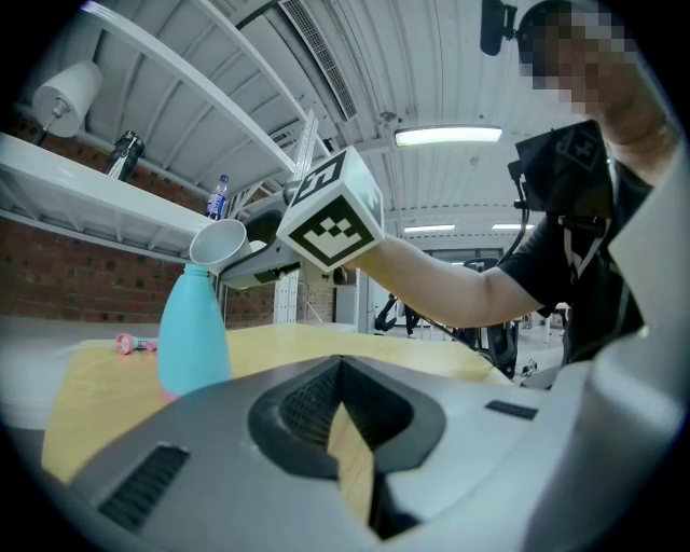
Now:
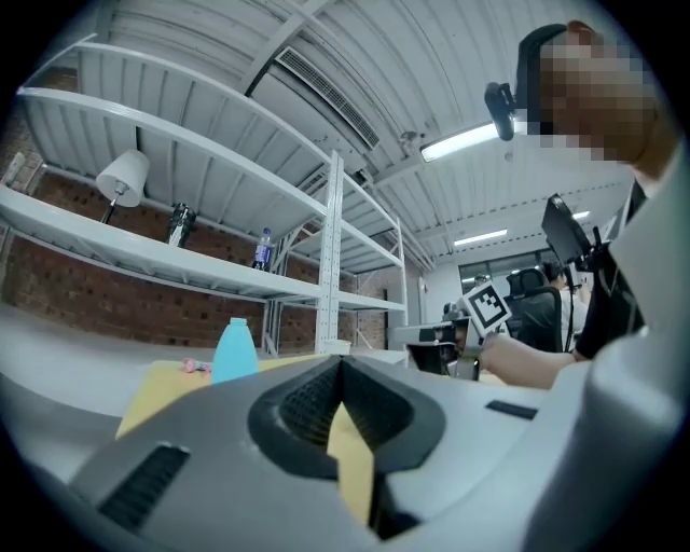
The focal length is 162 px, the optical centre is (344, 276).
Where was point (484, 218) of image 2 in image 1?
[436, 211]
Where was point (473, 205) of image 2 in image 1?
[429, 197]
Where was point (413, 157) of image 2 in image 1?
[384, 139]
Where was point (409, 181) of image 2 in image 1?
[374, 161]
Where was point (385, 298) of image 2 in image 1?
hidden
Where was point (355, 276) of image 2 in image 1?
hidden
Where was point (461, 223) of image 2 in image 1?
[414, 212]
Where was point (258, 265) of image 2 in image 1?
[210, 217]
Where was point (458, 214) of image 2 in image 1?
[413, 203]
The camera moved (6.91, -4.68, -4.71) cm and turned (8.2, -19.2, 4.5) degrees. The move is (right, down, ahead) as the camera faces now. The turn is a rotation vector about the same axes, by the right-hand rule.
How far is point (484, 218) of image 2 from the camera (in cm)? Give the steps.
Match in image 1: (436, 211)
Lens distortion: too large to triangulate
Depth by eye ≈ 263.5 cm
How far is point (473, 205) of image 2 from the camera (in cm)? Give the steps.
Match in image 1: (429, 197)
Lens distortion: too large to triangulate
Depth by eye ≈ 247.2 cm
